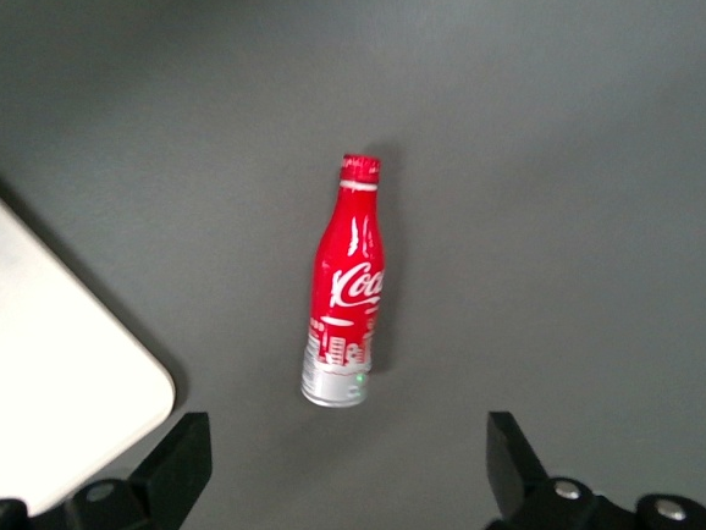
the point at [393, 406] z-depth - 0.423 m.
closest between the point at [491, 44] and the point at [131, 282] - The point at [491, 44].
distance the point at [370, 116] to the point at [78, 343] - 0.311 m.
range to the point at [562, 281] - 0.391 m.
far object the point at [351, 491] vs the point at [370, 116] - The point at [351, 491].
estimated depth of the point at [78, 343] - 0.409 m.
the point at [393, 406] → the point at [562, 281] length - 0.183 m.
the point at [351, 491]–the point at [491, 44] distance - 0.404 m.
